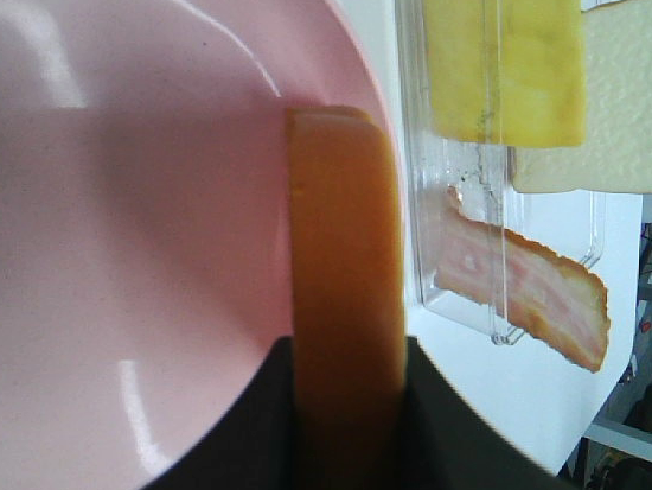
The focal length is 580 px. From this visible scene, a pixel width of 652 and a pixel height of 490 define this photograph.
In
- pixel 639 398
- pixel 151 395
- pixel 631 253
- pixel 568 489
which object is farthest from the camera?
pixel 639 398

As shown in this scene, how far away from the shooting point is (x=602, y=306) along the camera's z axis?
0.219 meters

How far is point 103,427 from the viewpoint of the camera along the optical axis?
0.599 feet

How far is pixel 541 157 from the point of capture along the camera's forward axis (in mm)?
342

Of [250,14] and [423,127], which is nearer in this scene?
[250,14]

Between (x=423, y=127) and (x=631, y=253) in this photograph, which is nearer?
(x=423, y=127)

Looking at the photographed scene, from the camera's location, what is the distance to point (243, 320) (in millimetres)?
217

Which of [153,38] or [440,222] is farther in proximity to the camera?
[440,222]

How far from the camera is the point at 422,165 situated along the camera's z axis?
0.286m

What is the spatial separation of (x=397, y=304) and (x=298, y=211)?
0.070ft

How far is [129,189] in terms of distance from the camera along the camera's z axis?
176 millimetres

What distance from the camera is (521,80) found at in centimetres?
22.9

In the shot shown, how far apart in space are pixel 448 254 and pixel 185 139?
152 millimetres

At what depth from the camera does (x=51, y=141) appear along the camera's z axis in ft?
0.516

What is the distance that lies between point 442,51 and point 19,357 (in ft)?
0.649

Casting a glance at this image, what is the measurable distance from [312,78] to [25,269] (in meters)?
0.108

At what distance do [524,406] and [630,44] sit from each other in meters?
0.274

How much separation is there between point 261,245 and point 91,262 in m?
0.063

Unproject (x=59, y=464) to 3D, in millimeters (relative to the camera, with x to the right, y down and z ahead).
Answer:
(-76, 63, 174)

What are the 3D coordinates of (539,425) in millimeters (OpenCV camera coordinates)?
(175, 147, 482)

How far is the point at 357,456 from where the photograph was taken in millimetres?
90

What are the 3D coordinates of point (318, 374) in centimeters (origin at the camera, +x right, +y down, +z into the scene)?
(-0.1, 1.9, 8.9)

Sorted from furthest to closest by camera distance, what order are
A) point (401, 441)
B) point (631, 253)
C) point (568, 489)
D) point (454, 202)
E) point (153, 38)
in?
point (631, 253) → point (454, 202) → point (153, 38) → point (401, 441) → point (568, 489)
